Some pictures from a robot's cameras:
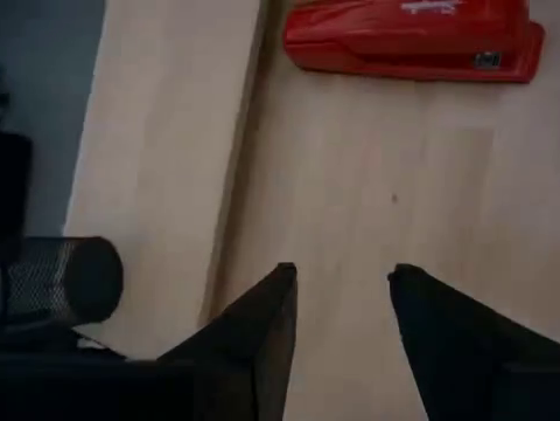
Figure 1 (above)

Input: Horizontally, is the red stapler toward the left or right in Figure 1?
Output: right
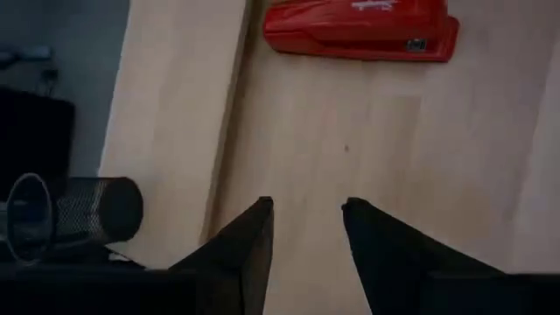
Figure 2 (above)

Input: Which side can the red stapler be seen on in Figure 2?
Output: right
